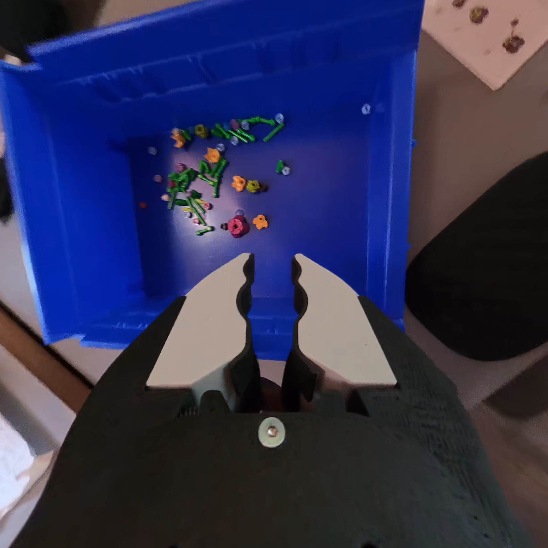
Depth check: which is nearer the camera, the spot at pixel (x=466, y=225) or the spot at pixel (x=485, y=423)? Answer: The spot at pixel (x=466, y=225).
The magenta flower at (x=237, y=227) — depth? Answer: 24.2 centimetres.
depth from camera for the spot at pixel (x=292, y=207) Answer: 23.4 centimetres.
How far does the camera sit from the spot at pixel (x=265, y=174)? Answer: 23.4 centimetres.
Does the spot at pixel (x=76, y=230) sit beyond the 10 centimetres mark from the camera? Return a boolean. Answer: True
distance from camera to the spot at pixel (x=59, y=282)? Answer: 19.6 centimetres.
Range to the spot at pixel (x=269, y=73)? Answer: 17.4 centimetres.
